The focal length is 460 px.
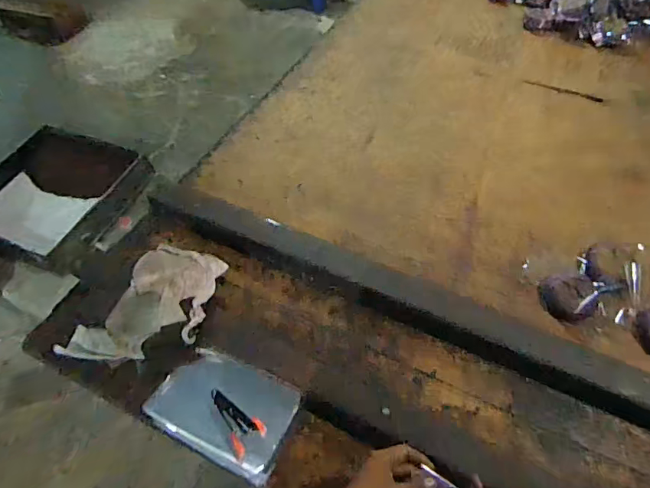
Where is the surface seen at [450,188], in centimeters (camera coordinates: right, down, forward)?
(25.4, -11.2, 90.1)

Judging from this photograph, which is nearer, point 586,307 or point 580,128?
point 586,307

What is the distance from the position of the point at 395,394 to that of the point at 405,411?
0.096ft

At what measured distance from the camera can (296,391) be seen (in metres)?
0.689

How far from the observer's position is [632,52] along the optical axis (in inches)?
43.41

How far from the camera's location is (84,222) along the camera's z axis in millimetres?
1659

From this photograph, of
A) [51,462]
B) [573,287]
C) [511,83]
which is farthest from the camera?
[51,462]

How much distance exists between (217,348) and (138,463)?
84.2 cm

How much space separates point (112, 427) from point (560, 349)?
1.277 metres

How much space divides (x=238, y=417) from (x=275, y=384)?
6.8cm

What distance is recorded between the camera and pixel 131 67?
7.154ft

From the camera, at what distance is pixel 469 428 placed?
64.0cm

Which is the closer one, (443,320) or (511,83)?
(443,320)

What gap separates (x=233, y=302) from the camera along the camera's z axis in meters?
0.773

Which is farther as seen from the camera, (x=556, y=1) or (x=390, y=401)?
(x=556, y=1)

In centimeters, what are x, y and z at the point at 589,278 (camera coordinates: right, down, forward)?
(44.7, 5.8, 73.9)

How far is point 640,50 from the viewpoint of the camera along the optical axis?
1097mm

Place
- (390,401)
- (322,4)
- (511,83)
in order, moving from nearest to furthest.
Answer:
1. (390,401)
2. (511,83)
3. (322,4)

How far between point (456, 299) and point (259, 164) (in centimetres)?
50.0

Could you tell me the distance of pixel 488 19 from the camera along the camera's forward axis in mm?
1223

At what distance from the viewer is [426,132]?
0.998 meters

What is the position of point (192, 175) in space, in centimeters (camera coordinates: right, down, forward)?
(-26.6, -14.0, 95.5)

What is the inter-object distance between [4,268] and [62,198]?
30.9 centimetres
